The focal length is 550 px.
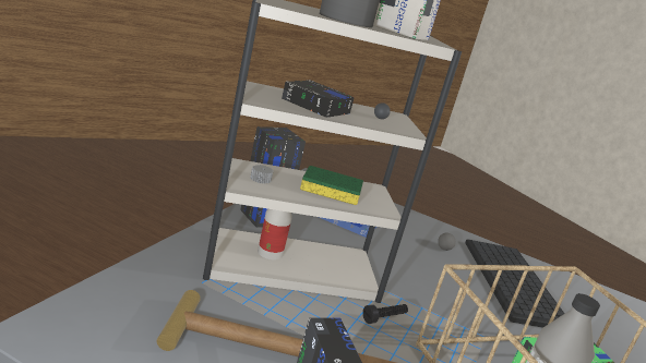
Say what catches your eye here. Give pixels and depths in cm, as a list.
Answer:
- bolt (374,314): 89.2 cm
- hammer (248,336): 77.8 cm
- sponge (332,184): 92.6 cm

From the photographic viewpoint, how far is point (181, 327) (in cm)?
76.2

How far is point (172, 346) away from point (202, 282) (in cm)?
17.4

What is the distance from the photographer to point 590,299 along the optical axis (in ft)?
2.248

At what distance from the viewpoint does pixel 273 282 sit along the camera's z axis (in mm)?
936

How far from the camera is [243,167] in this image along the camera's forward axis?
97.2 centimetres

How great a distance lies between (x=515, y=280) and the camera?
1.136 m

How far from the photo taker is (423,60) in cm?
95.8

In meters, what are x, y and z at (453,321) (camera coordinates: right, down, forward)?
(0.212, 0.226, 0.885)

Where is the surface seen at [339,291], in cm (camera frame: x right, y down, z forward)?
(3.0, 19.3, 95.8)

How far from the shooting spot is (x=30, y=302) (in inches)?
82.43

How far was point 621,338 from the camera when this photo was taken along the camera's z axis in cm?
105.3
